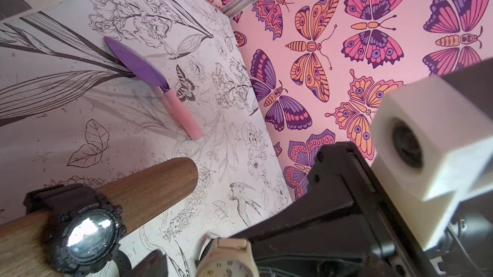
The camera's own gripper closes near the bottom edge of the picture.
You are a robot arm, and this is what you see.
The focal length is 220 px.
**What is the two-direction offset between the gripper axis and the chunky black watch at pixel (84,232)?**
Left 13.8 centimetres; down 4.7 centimetres.

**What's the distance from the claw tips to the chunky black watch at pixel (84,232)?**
15.7 centimetres.

